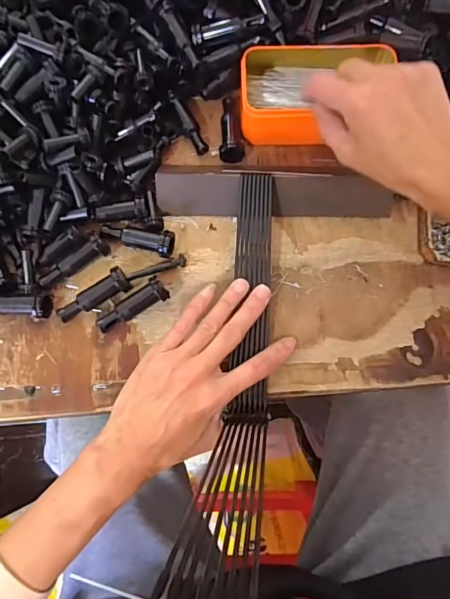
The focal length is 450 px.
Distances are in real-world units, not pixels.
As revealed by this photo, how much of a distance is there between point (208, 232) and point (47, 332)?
0.556 feet

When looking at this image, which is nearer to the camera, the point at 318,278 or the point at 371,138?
the point at 371,138

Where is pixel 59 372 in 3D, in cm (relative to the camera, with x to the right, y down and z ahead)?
(-14.2, 6.3, 38.6)

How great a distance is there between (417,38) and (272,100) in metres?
0.137

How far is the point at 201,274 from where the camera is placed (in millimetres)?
411

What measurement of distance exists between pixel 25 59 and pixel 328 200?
11.38 inches

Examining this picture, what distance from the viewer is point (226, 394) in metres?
0.351

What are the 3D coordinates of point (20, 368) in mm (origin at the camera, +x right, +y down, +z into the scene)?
(-176, 59, 385)

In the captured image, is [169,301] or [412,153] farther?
[169,301]

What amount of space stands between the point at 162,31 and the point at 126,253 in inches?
8.59

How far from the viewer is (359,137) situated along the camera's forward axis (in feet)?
1.118

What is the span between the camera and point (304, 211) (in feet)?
1.384

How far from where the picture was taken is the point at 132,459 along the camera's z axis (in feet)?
1.128

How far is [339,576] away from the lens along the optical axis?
1.519 ft

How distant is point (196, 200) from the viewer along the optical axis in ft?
1.389

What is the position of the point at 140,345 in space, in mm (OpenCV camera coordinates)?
(-74, 41, 391)

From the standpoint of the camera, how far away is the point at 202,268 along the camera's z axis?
1.352ft

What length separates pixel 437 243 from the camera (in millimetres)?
409

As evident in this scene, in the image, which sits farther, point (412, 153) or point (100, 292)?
point (100, 292)

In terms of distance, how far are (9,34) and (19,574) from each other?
1.420ft

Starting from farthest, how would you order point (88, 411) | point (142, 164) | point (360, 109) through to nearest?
1. point (142, 164)
2. point (88, 411)
3. point (360, 109)

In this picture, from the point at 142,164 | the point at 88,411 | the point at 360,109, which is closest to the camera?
the point at 360,109

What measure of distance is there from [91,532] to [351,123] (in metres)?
0.362
